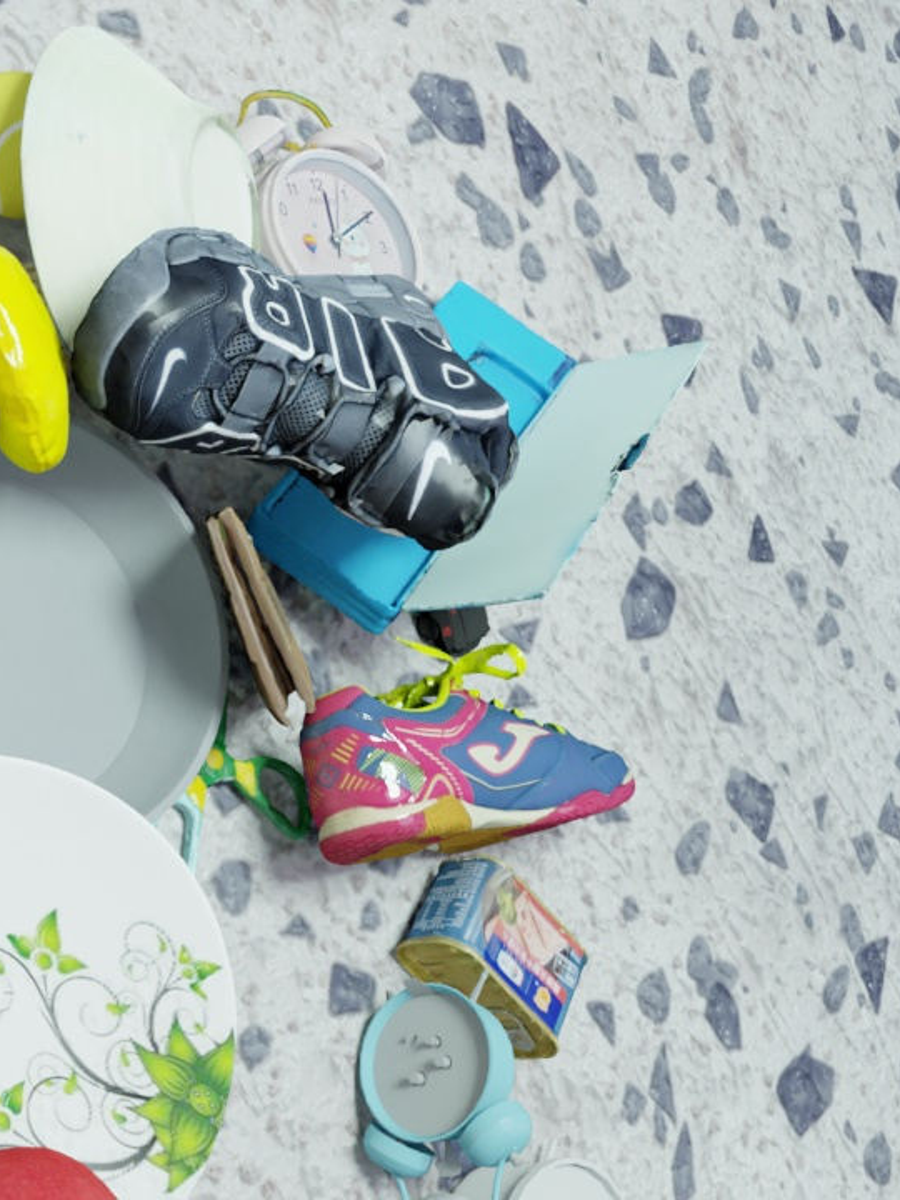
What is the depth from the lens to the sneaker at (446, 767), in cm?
78.4
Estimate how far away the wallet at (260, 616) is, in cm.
71.6
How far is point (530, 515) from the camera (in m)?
0.79
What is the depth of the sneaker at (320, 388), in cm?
67.4
